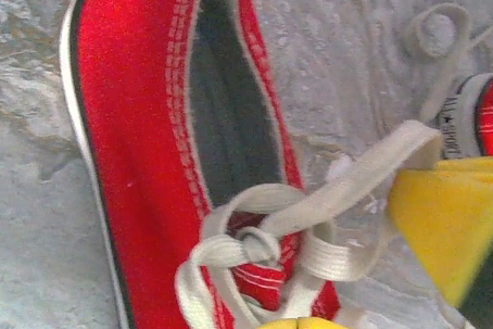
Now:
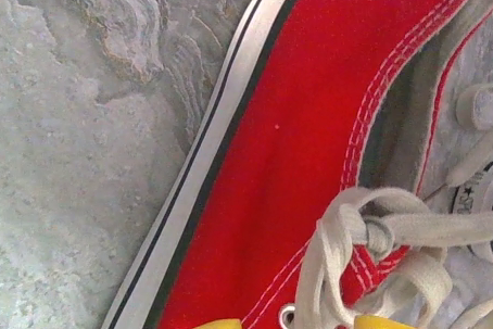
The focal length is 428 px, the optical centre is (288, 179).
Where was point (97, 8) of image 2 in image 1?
[10, 104]
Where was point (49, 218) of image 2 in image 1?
[40, 287]
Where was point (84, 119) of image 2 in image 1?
[37, 198]
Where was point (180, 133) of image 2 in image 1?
hidden
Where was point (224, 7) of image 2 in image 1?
hidden
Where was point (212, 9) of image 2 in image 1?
hidden
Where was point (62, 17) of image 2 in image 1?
out of view
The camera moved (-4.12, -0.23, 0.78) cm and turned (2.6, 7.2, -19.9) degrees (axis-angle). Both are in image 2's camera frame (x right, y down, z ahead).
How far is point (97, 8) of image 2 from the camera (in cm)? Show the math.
Same point in image 1: (10, 104)
Lens distortion: small
With the camera's turn undone = (10, 104) rotated by (-2.6, -7.2, 19.9) degrees = (-24, 11)
Parallax in x = -24 - 97 = -121 px
Pixels from centre = -24 - 288 = -312 px
Depth = (focal length * move right - pixels from centre * move ahead) / parallax = (428 * (-4.12) - (-312) * 0.78) / (-121) = (-1763.36 - (-243.36)) / (-121) = -1520 / (-121) = 12.6 cm
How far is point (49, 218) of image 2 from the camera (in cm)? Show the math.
Same point in image 1: (40, 287)
Lens distortion: small
With the camera's turn undone = (40, 287) rotated by (-2.6, -7.2, 19.9) degrees = (-68, 208)
Parallax in x = -68 - 49 = -117 px
Pixels from centre = -68 - 288 = -356 px
Depth = (focal length * move right - pixels from centre * move ahead) / parallax = (428 * (-4.12) - (-356) * 0.78) / (-117) = (-1763.36 - (-277.68)) / (-117) = -1485.68 / (-117) = 12.7 cm
